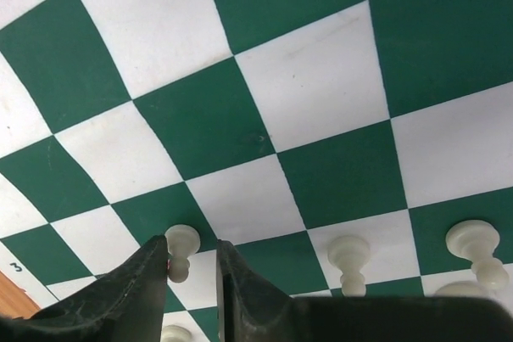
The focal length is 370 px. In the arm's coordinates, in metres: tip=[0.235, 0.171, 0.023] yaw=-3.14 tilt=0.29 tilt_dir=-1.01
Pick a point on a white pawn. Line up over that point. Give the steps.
White pawn: pixel (471, 237)
Going straight down, the gripper lands at: (193, 236)
Offset right in the image ≈ 0.101 m
Offset up in the image ≈ 0.017 m
Image right, in the arm's axes = (cos(yaw), sin(yaw)) = (cos(-3.14), sin(-3.14)) = (-1.000, -0.002)
Image up, in the arm's axes = (-sin(yaw), cos(yaw)) = (0.002, -1.000)
Move = offset right · image right + offset up · image up = 0.101 · (-1.000, -0.002) + 0.017 · (0.002, -1.000) = (-0.101, -0.017) m
Target = tip + move = (0.235, 0.171) + (-0.101, -0.017) = (0.134, 0.154) m
Length of the move = √((-0.101)² + (-0.017)²) = 0.102 m
Already lined up (within 0.02 m)? 0.102 ≥ 0.02, so no
